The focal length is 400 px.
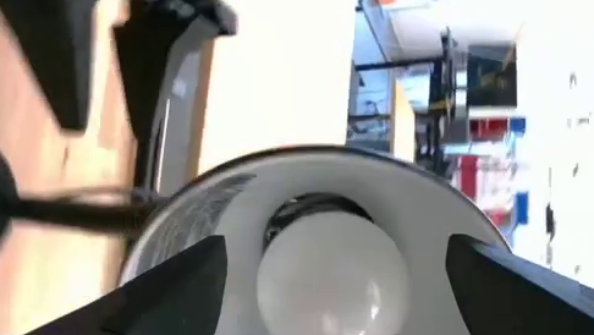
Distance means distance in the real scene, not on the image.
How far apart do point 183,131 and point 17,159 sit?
0.797 feet

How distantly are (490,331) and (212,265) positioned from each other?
0.064m

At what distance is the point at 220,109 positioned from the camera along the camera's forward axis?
0.670m

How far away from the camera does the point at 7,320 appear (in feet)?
1.115

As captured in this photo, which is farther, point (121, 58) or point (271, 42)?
point (271, 42)

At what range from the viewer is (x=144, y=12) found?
0.733 ft

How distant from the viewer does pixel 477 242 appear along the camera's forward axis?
96mm

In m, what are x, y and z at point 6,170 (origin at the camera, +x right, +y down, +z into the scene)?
(-0.251, 0.003, 0.342)

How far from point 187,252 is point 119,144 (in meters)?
0.407

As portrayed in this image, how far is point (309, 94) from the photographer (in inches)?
41.12

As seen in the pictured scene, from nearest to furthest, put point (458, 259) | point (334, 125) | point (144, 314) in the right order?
1. point (144, 314)
2. point (458, 259)
3. point (334, 125)

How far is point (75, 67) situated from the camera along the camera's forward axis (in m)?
0.163

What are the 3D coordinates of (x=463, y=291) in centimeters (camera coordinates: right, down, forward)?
(4.1, 3.0, 9.5)

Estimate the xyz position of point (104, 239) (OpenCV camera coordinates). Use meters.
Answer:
(-0.213, 0.079, 0.436)

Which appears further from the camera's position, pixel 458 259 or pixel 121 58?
pixel 121 58

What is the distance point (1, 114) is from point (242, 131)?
1.377 feet

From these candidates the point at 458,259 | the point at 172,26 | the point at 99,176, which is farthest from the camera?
the point at 99,176

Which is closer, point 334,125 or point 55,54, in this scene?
point 55,54

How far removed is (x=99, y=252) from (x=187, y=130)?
0.720 ft

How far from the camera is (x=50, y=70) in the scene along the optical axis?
16.3cm

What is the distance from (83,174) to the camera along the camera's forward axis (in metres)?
0.413

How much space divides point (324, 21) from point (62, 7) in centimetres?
106.9

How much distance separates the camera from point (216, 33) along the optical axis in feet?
0.847
